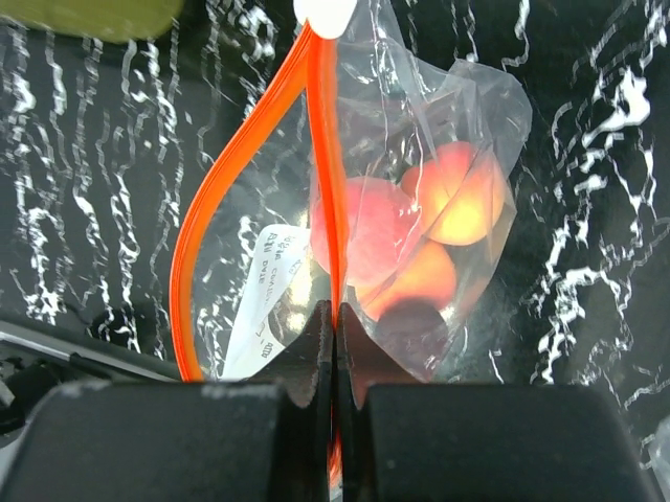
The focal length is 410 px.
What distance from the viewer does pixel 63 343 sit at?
54.9 centimetres

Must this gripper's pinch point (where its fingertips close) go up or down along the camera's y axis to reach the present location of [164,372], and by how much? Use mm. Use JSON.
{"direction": "down", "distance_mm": 127}

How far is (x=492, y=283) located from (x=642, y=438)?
0.627ft

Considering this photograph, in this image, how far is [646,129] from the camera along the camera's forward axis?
0.999ft

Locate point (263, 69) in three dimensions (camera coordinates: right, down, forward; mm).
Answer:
(-70, -172, 377)

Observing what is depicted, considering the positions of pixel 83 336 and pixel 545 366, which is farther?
pixel 83 336

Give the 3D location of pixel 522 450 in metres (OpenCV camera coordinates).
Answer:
(0.014, 0.015, 0.030)

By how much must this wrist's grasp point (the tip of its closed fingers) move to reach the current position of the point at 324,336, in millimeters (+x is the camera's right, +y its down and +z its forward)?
(-2, 2, -41)

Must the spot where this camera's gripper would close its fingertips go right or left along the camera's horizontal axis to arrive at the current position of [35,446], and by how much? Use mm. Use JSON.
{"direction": "left", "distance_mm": 21}

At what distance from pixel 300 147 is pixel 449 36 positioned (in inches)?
6.19

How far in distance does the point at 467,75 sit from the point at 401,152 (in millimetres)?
79

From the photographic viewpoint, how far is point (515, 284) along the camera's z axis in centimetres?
36.0

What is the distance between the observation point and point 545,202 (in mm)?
337

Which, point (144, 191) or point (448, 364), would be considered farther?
point (144, 191)

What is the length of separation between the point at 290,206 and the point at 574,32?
27.2 centimetres

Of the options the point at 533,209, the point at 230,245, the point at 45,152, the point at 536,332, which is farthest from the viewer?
the point at 45,152

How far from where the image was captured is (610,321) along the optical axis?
0.344 m

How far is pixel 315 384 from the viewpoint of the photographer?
0.077 meters

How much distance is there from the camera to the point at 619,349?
0.348m

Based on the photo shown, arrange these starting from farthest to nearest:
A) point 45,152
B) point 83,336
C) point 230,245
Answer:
1. point 83,336
2. point 45,152
3. point 230,245

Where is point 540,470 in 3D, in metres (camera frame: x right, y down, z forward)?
(0.015, 0.016, 0.030)

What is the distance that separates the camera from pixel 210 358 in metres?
0.480

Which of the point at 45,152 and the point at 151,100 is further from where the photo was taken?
the point at 45,152

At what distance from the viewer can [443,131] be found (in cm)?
34.5

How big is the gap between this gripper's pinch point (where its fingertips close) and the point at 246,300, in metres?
0.309

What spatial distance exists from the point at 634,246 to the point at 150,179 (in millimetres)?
464

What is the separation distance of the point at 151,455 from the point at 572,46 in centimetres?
37.6
